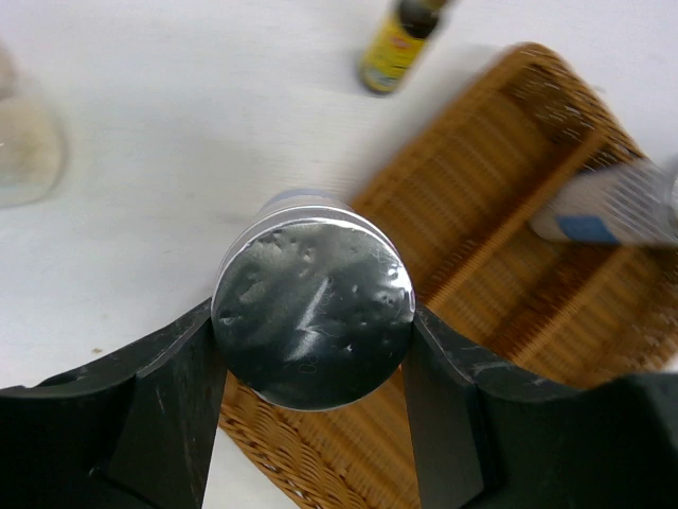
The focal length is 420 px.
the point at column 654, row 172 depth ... 11 inches
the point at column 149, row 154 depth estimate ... 14 inches
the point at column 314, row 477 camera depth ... 13 inches
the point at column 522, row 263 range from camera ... 16 inches
